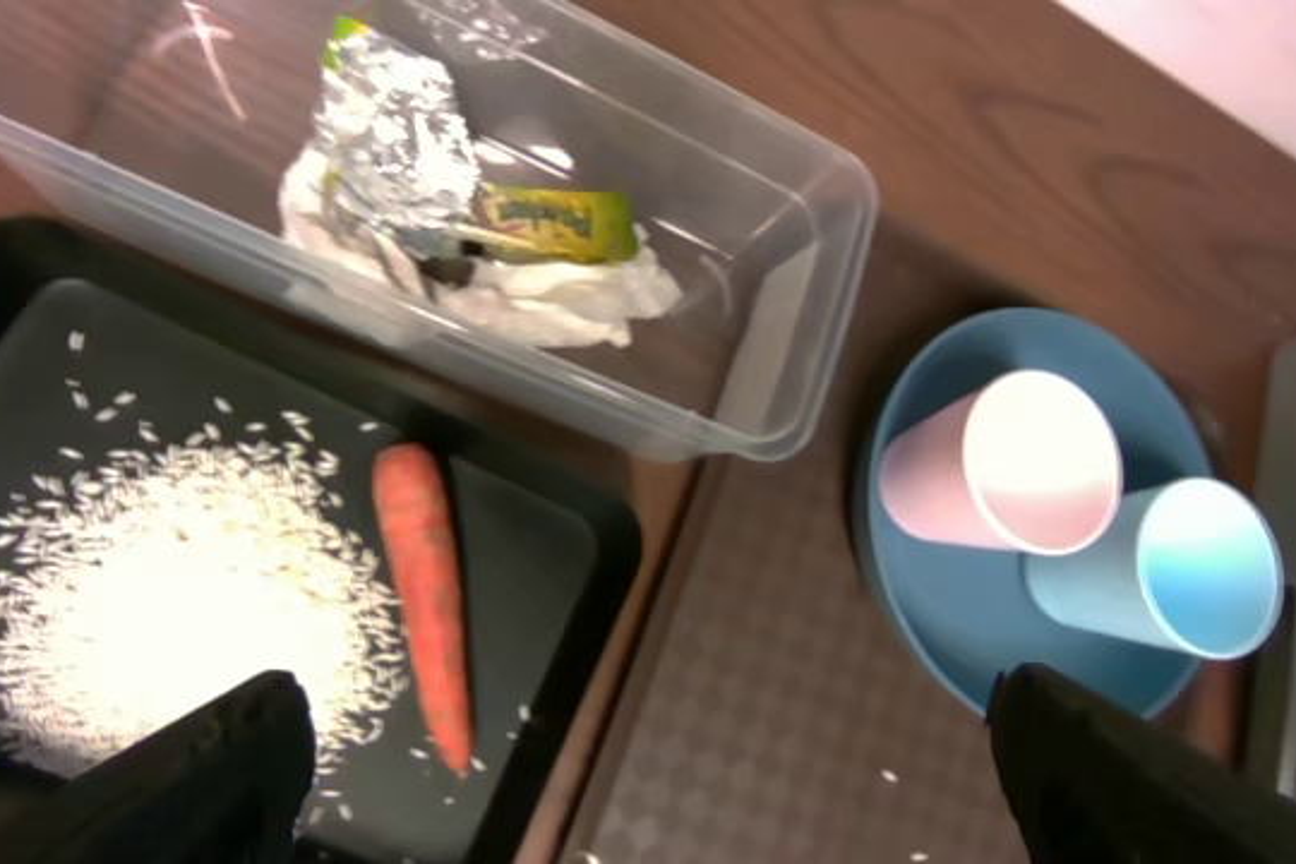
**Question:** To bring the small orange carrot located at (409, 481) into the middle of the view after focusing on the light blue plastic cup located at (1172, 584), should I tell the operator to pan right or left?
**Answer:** left

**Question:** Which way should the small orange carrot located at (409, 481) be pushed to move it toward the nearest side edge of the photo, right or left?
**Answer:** left

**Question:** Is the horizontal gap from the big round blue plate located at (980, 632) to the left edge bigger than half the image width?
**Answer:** yes

